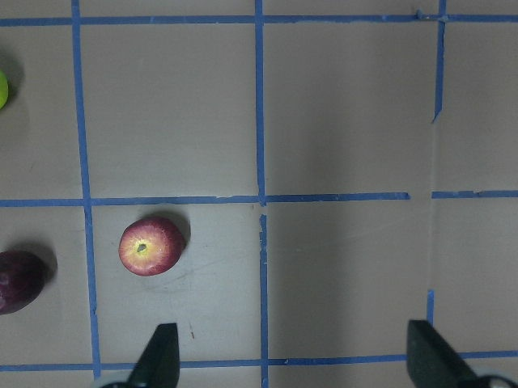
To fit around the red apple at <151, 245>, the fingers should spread 7.9 centimetres.
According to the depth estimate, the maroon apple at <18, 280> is 46.0 centimetres from the camera.
